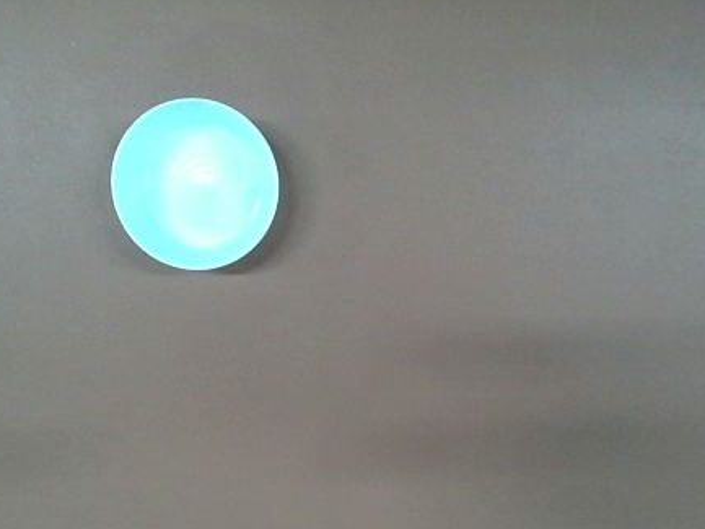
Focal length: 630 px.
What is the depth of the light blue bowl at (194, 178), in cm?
44.6
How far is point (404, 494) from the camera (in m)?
0.543
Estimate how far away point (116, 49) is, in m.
0.470
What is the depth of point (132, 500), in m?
0.541
